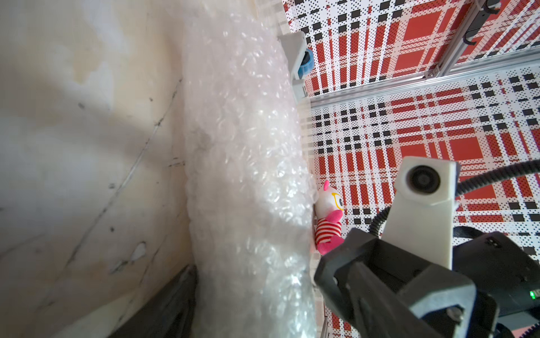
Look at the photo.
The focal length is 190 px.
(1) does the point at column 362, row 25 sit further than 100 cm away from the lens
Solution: No.
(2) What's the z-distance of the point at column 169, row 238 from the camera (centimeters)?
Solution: About 9.5 cm.
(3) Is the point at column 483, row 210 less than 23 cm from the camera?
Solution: No.
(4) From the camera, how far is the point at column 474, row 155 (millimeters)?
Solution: About 579 mm.
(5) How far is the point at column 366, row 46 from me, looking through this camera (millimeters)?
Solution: About 584 mm.
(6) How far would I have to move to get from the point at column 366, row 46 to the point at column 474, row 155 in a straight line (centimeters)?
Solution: About 45.7 cm.
